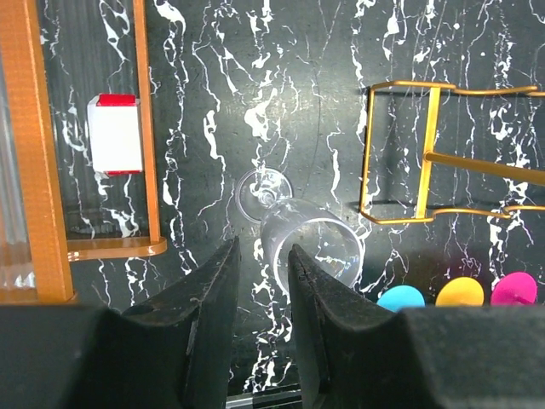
The camera sees pixel column 264, row 187 at a depth of 391 mm.
Pixel column 350, row 311 and pixel column 112, row 225 differ in depth, and the closer of them is pixel column 350, row 311.
Pixel column 232, row 14 and pixel column 366, row 68 sit about 159 mm from each other.
Measured point to point, pixel column 242, row 119 and pixel column 237, row 89 are 33 mm apart.
By my estimate, pixel column 366, row 68 is 380 mm from the camera.
The z-distance from the camera to pixel column 237, row 89 is 363 mm.
